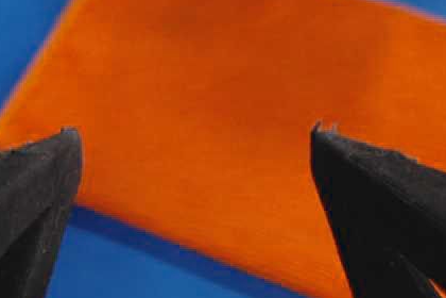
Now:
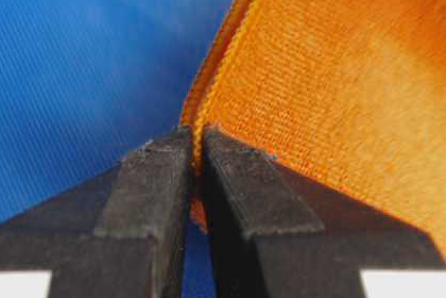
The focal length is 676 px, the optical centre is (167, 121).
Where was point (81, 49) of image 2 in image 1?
out of view
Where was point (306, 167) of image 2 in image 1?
[53, 126]
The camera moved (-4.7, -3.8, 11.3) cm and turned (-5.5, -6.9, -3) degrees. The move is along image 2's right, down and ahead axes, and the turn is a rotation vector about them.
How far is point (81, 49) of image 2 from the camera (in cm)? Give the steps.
Same point in image 1: out of view, so can't triangulate
Depth ~ 20.8 cm
